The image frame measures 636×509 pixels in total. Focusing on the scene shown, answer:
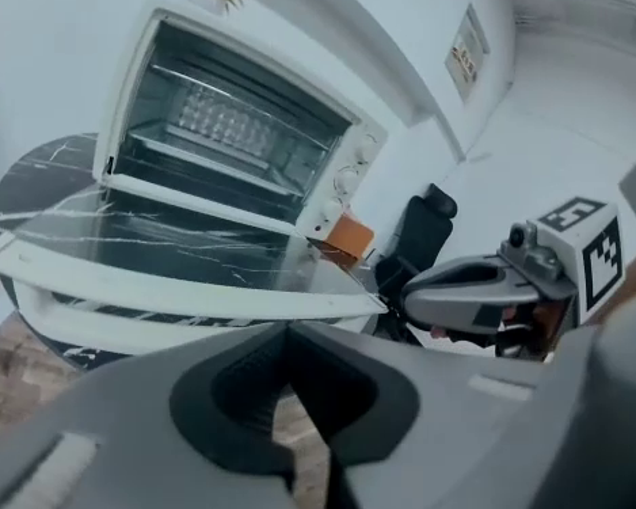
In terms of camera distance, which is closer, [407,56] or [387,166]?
[407,56]

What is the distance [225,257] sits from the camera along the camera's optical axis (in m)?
0.259

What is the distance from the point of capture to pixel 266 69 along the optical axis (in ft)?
0.664

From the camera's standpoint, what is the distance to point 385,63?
0.752 m

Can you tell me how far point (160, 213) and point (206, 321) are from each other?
7.36 inches

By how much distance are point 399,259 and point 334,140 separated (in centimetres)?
111.1

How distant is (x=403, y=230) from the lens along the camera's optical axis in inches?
61.04

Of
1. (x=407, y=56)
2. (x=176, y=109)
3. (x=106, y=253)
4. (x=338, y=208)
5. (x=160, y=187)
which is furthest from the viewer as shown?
(x=407, y=56)

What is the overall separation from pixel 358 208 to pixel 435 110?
77.5 centimetres

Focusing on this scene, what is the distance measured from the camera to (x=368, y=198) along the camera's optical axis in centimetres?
124.8

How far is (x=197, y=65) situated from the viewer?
0.166 meters

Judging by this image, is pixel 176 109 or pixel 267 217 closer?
pixel 176 109

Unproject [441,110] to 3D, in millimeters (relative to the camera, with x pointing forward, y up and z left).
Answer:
(951, 801, -754)

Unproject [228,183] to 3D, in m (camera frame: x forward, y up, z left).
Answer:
(0.286, 0.109, 0.138)

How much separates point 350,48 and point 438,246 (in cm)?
156.4

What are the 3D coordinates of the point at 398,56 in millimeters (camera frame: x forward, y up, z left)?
(657, 867, -401)

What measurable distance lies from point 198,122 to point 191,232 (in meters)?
0.159

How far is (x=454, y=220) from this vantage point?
1.600 meters

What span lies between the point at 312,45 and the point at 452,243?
172.5 cm

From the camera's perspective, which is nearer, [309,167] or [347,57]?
[309,167]

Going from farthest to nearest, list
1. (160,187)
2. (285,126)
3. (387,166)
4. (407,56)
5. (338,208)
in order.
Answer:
(387,166) > (407,56) > (338,208) > (285,126) > (160,187)

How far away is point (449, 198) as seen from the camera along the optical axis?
4.984 ft

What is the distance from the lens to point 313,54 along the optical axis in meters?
0.603
